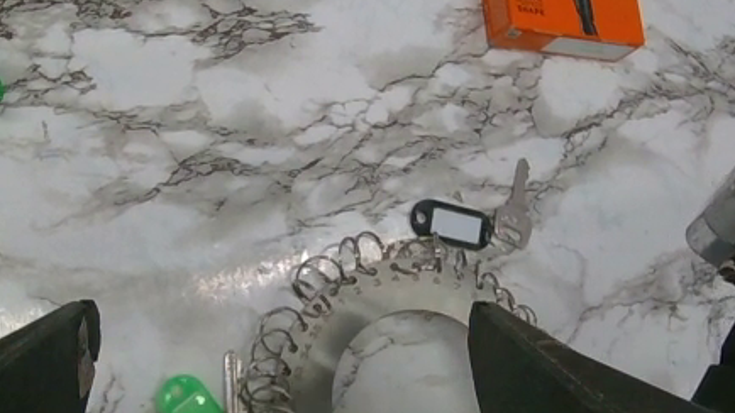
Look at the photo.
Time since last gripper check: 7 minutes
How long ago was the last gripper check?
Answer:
The last gripper check was 7 minutes ago.
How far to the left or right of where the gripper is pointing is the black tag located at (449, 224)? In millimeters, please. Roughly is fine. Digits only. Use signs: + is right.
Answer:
81
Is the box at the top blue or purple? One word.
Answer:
Orange
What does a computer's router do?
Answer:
It passes data between networks, such as a home network and the internet.
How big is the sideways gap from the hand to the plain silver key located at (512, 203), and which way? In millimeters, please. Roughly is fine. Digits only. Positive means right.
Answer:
121
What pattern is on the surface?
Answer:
Grey and white marbling
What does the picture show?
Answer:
A gripper is over a marbled surface holding a metal ring with wire loops, a tagged key, an orange box and a few other items.
